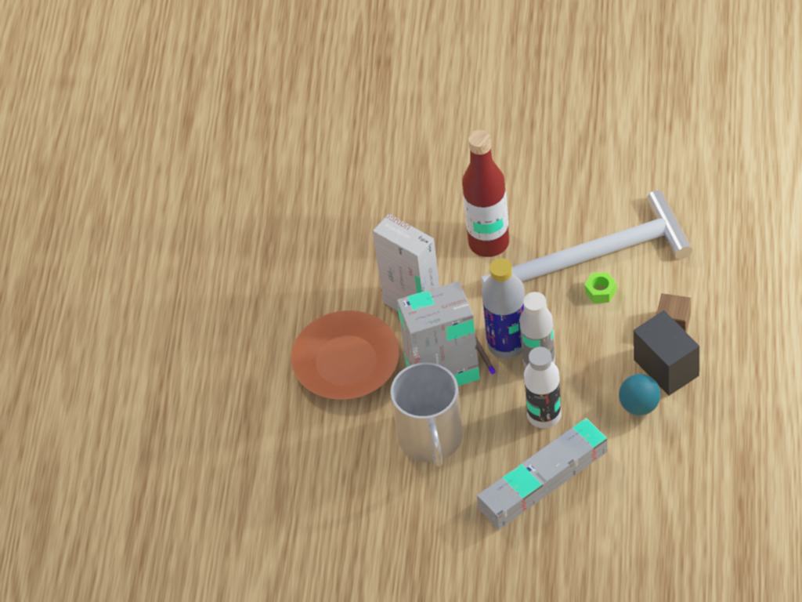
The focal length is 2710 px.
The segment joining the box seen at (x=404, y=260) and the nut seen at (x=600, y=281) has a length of 1 ft.
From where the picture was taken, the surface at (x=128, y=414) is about 12 ft away.
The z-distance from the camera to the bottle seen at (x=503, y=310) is 12 ft.
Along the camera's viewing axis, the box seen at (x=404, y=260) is 12 ft out.
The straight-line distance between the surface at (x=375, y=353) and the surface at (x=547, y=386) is 1 ft.
